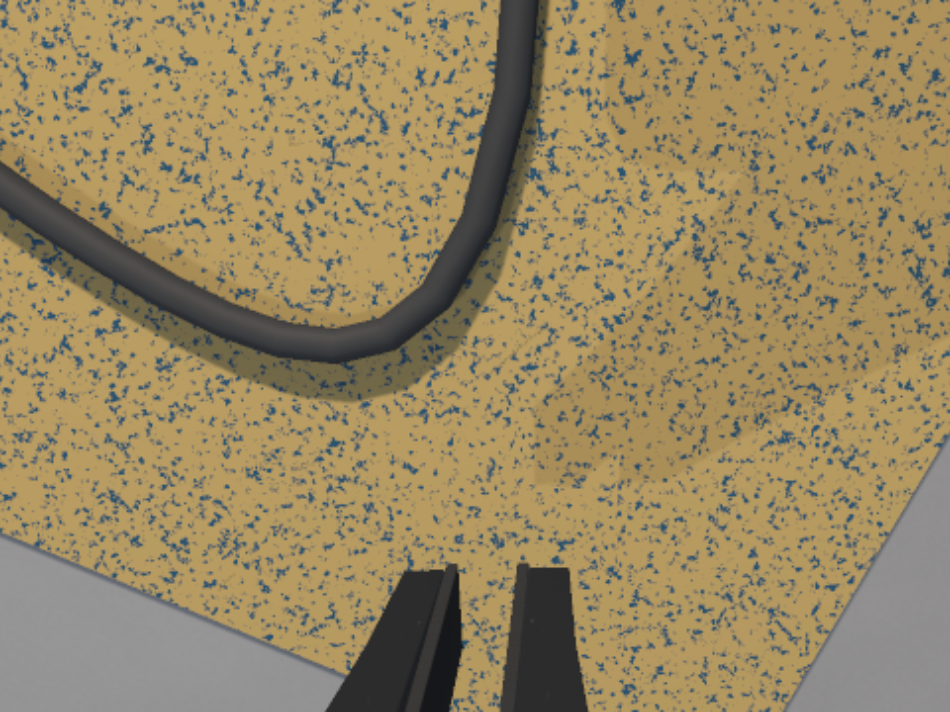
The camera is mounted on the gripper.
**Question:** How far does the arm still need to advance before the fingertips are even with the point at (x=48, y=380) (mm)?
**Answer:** 25 millimetres

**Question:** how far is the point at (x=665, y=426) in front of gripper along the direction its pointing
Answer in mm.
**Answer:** 25 millimetres

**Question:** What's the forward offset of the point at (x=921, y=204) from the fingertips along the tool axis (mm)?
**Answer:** 27 millimetres

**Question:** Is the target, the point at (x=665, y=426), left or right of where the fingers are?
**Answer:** right

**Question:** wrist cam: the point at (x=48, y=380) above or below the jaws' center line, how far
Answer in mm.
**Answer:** 21 millimetres up

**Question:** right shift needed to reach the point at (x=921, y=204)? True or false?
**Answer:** true

